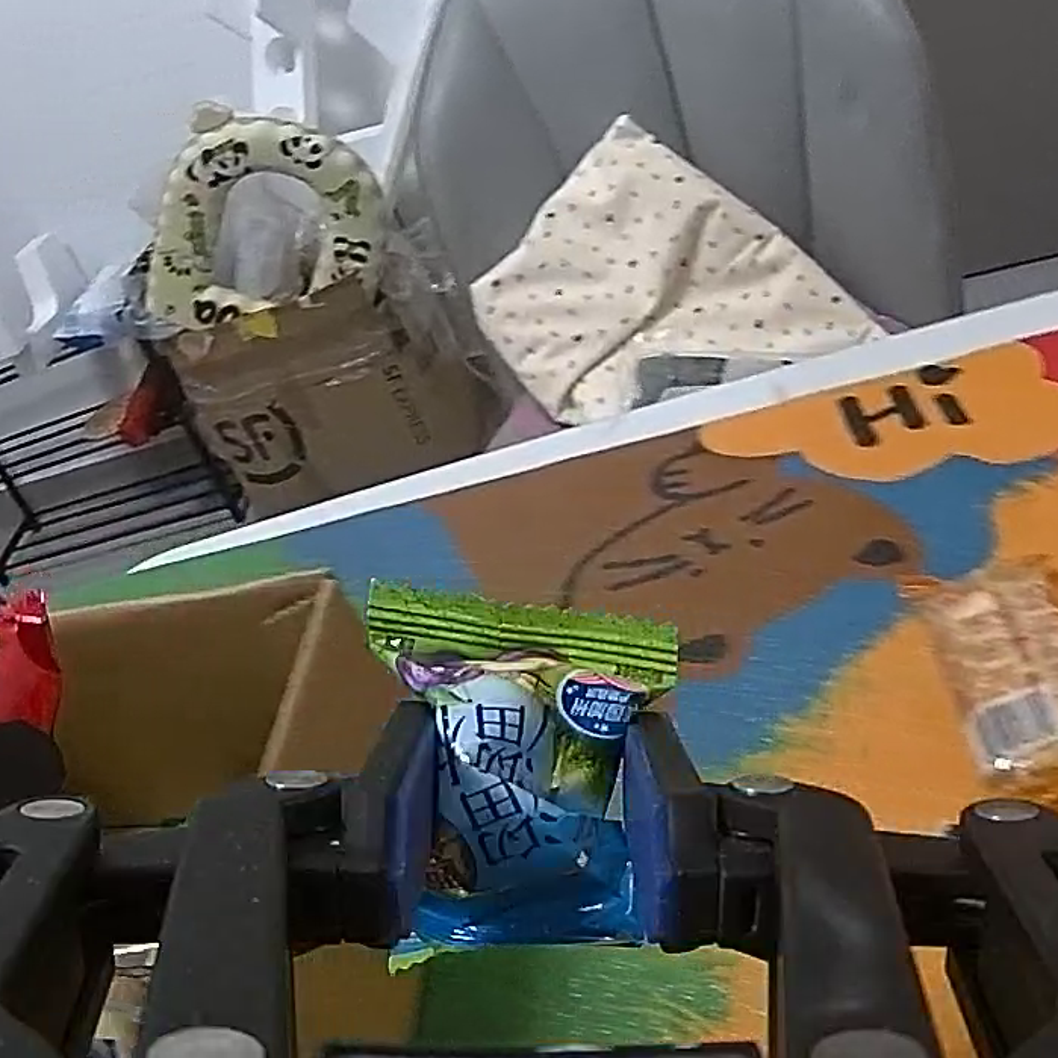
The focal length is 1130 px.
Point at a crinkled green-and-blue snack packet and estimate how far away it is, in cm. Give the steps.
Pixel: (529, 689)
Edge pixels: (520, 607), (548, 942)
Span in the image = √((548 - 520)² + (942 - 607)²) = 336 px
Actual span ≈ 4.4 cm
Depth = focal length · actual span / span in the image = 1130 · 4.4 / 336 = 14.8 cm
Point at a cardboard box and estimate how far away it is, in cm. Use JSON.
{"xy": [185, 695], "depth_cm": 33.1}
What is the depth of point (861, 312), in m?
0.936
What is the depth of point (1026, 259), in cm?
191.4
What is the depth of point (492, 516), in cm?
48.6
